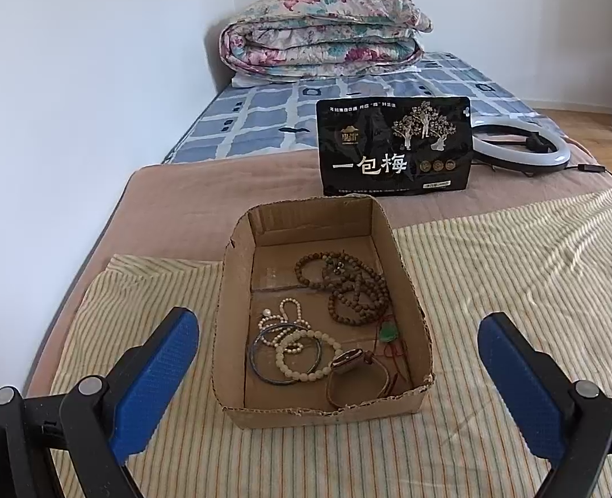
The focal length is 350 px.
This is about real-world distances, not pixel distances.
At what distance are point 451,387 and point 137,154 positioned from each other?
702mm

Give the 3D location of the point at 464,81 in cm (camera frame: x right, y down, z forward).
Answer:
(54.9, -57.9, 103.2)

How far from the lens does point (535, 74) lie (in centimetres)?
146.0

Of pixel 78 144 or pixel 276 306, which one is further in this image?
pixel 78 144

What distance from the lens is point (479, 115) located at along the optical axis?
768 millimetres

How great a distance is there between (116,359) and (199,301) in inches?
5.00

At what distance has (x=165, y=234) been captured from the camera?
0.515 meters

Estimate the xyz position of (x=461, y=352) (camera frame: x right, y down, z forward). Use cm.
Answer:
(15.2, 10.6, 31.3)

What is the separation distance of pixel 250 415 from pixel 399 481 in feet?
0.436

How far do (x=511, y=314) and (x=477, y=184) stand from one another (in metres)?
0.273

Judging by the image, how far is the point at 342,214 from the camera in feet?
1.432

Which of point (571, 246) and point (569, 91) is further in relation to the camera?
point (569, 91)

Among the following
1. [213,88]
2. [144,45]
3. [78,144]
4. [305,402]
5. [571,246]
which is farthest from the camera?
[213,88]

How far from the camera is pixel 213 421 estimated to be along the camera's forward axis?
0.294 meters

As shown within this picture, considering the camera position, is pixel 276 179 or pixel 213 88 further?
pixel 213 88

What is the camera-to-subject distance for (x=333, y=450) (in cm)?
26.4

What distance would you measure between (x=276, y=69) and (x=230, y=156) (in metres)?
0.571

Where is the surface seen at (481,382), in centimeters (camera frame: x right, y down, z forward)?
(16.2, 13.1, 28.5)

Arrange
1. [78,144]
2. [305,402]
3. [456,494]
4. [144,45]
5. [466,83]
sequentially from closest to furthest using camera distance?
[456,494]
[305,402]
[78,144]
[144,45]
[466,83]

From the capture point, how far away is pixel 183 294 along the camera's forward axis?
1.359 feet

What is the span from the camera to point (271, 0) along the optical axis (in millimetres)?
979

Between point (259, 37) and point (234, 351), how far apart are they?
1.071 meters

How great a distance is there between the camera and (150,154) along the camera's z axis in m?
0.724
